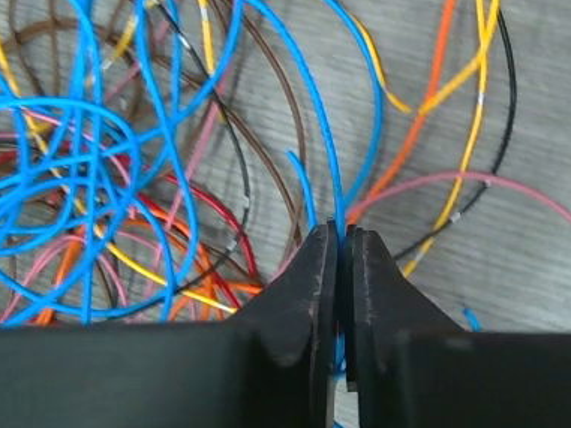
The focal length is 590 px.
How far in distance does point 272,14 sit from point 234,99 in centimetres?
3.1

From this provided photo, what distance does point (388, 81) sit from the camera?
160mm

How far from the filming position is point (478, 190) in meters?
0.157

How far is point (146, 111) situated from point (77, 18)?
0.117 feet

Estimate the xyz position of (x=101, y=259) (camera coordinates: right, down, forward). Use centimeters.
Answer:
(-5.7, 1.4, 19.2)

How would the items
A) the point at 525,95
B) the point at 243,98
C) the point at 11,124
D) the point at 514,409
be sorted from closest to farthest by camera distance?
the point at 514,409, the point at 525,95, the point at 243,98, the point at 11,124

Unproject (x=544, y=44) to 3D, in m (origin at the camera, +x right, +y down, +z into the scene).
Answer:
(0.069, -0.045, 0.146)

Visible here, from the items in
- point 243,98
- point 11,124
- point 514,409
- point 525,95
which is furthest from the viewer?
point 11,124

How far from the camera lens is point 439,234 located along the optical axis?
0.531 feet

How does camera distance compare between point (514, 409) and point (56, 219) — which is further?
point (56, 219)

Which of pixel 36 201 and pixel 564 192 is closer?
pixel 564 192

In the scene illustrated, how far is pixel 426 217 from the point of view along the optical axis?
16.2 cm

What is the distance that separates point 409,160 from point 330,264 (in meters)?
0.053

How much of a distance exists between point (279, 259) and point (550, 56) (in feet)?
0.312

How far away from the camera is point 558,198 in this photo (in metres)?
0.151

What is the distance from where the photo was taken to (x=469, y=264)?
6.33 inches

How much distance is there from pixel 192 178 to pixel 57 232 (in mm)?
43

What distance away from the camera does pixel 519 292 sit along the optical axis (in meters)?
0.158

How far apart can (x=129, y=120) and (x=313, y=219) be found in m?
0.065

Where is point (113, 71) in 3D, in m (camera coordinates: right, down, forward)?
(-0.052, -0.044, 0.183)

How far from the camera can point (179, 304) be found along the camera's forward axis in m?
0.184

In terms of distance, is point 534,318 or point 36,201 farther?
point 36,201

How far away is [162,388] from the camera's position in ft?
0.117
